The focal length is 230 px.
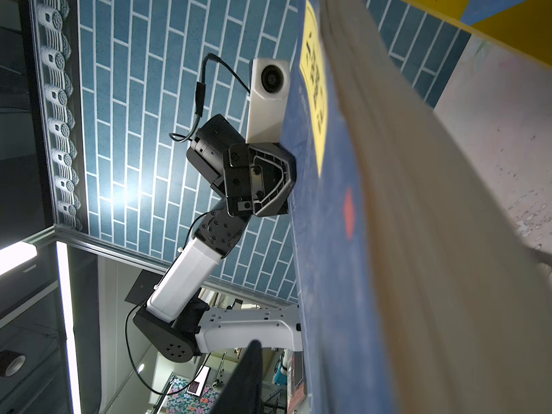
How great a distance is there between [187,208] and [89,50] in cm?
41.0

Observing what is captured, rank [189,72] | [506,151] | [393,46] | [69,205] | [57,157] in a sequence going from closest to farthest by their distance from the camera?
1. [506,151]
2. [393,46]
3. [189,72]
4. [57,157]
5. [69,205]

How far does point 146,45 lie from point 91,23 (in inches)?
4.86

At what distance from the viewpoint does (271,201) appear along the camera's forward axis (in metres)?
0.182

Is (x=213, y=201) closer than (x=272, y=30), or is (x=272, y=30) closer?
(x=272, y=30)

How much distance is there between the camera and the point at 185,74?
1.970ft

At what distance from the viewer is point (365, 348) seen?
0.210 feet

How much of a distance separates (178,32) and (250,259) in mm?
583

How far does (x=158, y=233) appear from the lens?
780mm

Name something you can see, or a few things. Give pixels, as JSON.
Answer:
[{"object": "blue cover", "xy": [326, 251]}]

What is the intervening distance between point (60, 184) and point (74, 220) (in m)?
0.111

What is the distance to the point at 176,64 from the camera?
0.596 meters

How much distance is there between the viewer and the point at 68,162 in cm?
73.3

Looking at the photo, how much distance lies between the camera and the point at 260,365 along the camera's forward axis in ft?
0.286

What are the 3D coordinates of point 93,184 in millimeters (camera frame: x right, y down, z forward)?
(-530, -59, 746)

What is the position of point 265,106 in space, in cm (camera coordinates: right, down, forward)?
(-0.8, -8.2, 21.2)

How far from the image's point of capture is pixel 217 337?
1.331 ft

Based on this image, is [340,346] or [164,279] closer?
[340,346]
